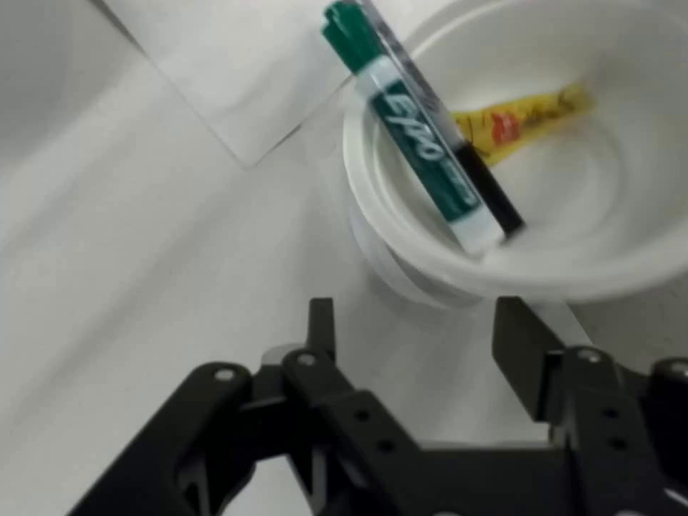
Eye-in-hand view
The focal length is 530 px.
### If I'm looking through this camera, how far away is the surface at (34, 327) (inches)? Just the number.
8.0

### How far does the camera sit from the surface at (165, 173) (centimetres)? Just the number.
22.2

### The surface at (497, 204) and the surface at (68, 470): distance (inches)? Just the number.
8.1

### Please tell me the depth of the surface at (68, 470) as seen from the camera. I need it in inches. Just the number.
8.3

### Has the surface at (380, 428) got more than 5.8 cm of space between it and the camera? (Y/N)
Y.

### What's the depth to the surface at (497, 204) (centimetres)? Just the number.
21.6

